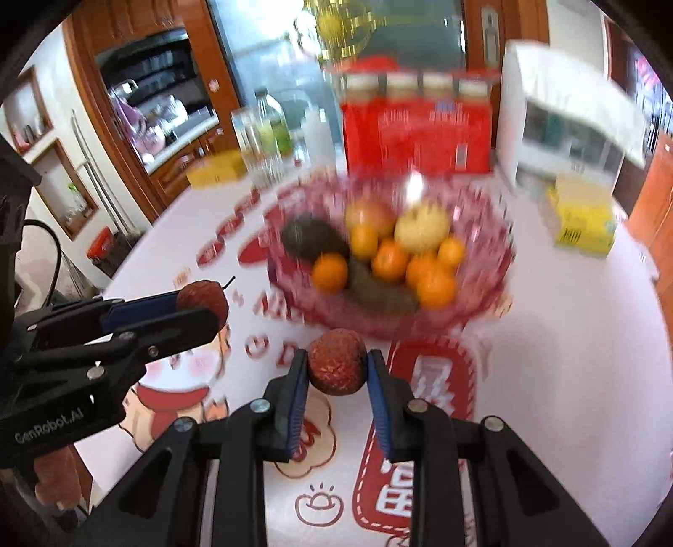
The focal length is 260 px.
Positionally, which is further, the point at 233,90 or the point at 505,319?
the point at 233,90

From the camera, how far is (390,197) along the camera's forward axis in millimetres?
353

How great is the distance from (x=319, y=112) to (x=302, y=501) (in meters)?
0.633

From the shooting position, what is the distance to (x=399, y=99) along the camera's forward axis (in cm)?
33.3

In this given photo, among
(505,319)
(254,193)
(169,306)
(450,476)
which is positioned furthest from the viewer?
(254,193)

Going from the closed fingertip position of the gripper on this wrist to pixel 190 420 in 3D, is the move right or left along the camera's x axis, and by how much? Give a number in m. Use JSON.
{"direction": "left", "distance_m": 0.048}

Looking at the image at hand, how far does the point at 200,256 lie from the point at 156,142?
125.5cm

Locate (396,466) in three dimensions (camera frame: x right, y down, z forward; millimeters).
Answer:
(53, 158, 187)

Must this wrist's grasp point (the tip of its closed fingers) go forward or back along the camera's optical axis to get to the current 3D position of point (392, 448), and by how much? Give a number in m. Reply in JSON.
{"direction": "back", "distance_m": 0.065}

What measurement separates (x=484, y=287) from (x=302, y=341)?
0.649ft

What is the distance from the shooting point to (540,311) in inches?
9.57

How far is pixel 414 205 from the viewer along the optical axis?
0.972ft

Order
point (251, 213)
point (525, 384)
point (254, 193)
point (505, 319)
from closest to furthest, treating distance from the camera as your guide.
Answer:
point (525, 384)
point (505, 319)
point (251, 213)
point (254, 193)

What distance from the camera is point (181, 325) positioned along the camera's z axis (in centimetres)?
9.9

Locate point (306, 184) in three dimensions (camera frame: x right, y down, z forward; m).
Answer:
(-0.061, -0.210, 0.481)

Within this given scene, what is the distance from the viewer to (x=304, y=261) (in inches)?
10.75

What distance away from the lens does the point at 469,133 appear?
35.1 centimetres

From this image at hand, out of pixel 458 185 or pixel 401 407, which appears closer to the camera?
pixel 401 407

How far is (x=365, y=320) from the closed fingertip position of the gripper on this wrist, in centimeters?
9.4

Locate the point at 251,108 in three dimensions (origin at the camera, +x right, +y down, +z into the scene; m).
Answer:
(-0.238, -0.500, 0.552)

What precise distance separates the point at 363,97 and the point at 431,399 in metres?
0.442

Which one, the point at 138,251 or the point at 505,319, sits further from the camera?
the point at 138,251

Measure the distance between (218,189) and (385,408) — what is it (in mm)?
639

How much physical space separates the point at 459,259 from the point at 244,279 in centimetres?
28.3

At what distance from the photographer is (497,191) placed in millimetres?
385

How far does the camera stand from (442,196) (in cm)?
31.7

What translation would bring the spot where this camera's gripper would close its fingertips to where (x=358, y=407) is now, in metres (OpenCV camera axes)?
(0.019, 0.076, 0.099)
